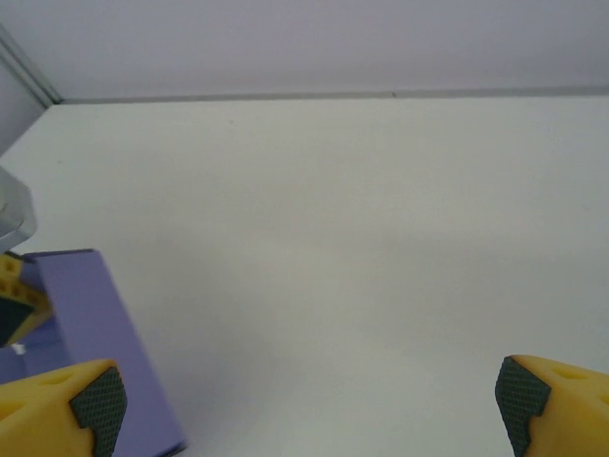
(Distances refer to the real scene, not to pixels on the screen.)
distance from point (430, 246) to point (5, 267) is roughly 33.9 centimetres
distance from point (102, 133) to point (409, 114) is roughly 49.4 centimetres
distance from point (293, 42) to point (34, 167) is roughly 46.6 centimetres
The z-distance from the camera to point (34, 167) is 62.6 centimetres.
